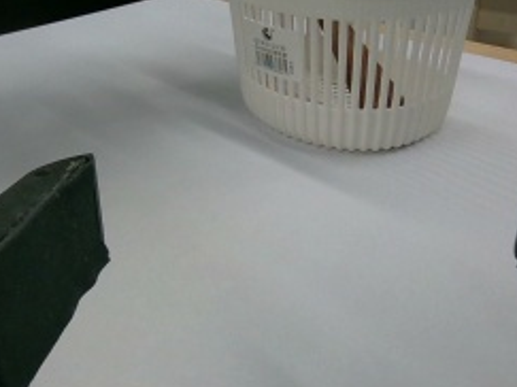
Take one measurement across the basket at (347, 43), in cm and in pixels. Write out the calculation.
Physical span: about 14.5 cm
Edges: (242, 79), (473, 0)
Span in pixels = sqrt((473 - 242)^2 + (79 - 0)^2) = 244 px
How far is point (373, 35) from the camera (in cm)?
24.0
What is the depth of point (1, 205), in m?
0.070
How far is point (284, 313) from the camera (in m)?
0.182
